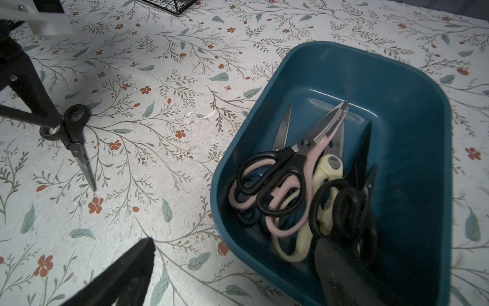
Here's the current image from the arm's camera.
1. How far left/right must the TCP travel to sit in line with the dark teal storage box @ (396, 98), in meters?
Looks like 0.194 m to the right.
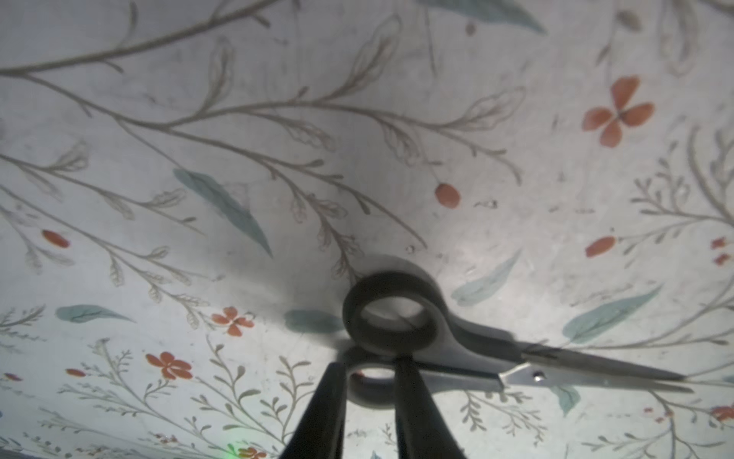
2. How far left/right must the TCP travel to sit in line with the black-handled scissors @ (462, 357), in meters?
Looks like 0.035 m to the right.
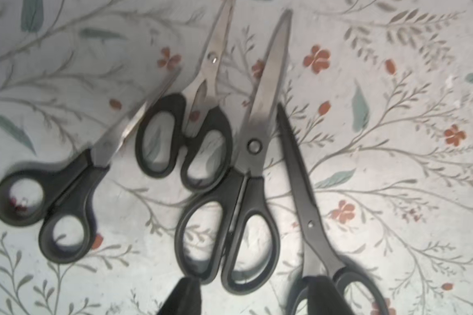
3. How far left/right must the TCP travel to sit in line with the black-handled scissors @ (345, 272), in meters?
Looks like 0.061 m to the right.
